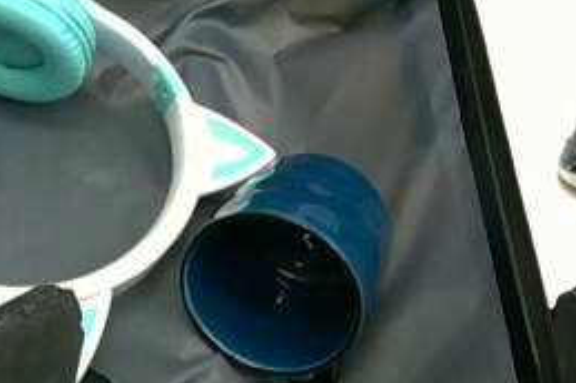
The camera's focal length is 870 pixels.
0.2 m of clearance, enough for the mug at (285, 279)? Yes
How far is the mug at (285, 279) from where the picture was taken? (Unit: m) 0.476
